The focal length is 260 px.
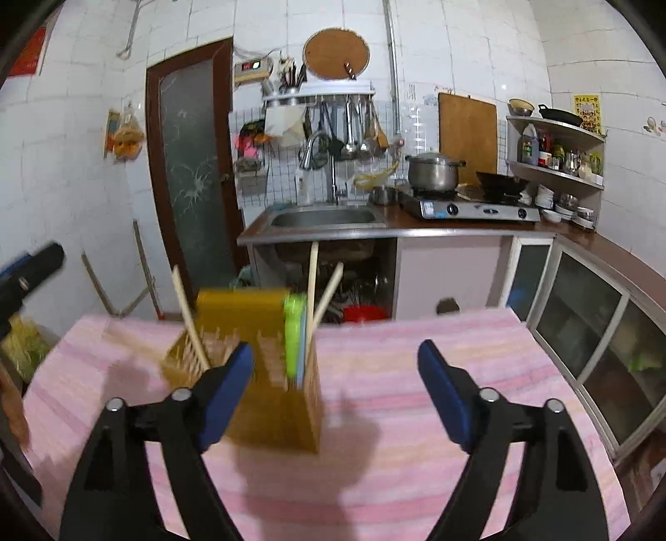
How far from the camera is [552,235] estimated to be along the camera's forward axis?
958mm

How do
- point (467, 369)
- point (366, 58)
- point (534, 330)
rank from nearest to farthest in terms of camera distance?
point (467, 369) → point (366, 58) → point (534, 330)

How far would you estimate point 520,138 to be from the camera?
1203 millimetres

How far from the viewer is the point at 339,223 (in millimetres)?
1027

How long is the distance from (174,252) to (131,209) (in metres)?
0.485

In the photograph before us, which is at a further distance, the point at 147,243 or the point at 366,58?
the point at 147,243

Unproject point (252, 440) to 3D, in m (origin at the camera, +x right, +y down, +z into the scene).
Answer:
(-0.092, 0.186, 0.232)

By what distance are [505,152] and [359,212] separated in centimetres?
116.5

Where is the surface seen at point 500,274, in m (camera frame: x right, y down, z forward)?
(0.829, 0.005, 1.085)

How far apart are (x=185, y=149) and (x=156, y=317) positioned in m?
1.277

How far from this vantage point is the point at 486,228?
0.944 meters

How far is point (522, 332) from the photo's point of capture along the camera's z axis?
35.8 centimetres

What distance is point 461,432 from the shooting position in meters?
0.061

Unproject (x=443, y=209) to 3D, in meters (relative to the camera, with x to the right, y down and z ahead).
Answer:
(0.454, -0.264, 0.969)

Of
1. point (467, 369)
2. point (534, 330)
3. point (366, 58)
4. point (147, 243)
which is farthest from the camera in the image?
point (147, 243)

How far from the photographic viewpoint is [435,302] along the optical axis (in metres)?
1.148

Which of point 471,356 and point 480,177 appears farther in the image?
point 480,177

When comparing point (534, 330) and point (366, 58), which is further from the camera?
point (534, 330)

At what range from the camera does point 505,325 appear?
1.258ft

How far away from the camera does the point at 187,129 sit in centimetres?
120.8

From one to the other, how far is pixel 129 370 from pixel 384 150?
143.0 centimetres

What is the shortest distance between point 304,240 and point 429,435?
78.8 centimetres

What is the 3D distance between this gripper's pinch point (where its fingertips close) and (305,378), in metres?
0.088

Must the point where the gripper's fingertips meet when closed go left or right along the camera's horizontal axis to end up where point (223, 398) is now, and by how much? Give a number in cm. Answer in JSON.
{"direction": "left", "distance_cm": 4.2}

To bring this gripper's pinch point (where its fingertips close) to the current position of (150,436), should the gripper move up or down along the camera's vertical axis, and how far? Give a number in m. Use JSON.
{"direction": "down", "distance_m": 0.019}

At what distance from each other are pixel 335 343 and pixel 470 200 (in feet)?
3.222

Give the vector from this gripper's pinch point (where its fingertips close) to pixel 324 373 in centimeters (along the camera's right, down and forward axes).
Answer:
(-1.4, 10.4, 21.2)
